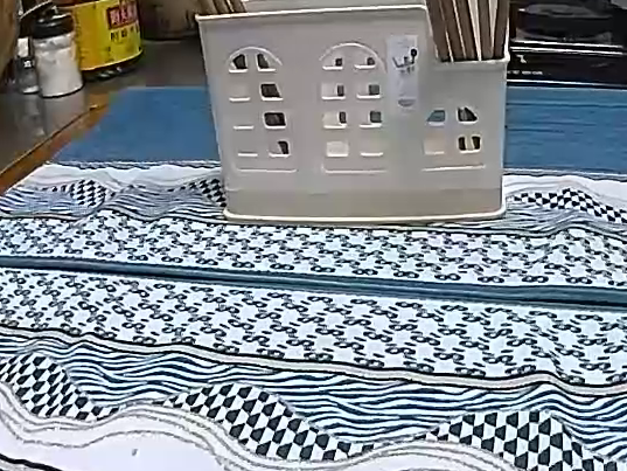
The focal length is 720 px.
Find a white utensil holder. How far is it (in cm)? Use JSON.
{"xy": [327, 130], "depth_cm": 44.5}
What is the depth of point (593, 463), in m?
0.29
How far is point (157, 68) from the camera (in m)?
0.95
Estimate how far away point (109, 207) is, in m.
0.50
